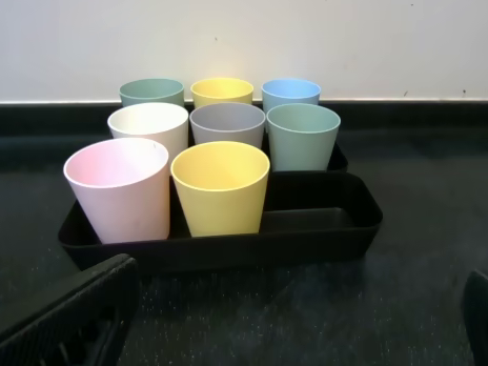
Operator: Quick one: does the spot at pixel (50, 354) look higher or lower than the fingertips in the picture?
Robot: Lower.
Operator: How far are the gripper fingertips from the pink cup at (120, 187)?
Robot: Around 18.2 centimeters.
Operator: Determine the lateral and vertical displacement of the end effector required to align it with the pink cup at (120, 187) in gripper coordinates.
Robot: Left 12.2 centimeters; down 3.7 centimeters.
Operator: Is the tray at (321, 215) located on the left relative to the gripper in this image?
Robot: No.
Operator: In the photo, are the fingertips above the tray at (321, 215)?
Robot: No.
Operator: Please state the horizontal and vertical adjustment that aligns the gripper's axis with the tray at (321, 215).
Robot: Right 2.4 centimeters; down 11.6 centimeters.
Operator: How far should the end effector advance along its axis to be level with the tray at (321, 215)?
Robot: Around 22.6 centimeters.
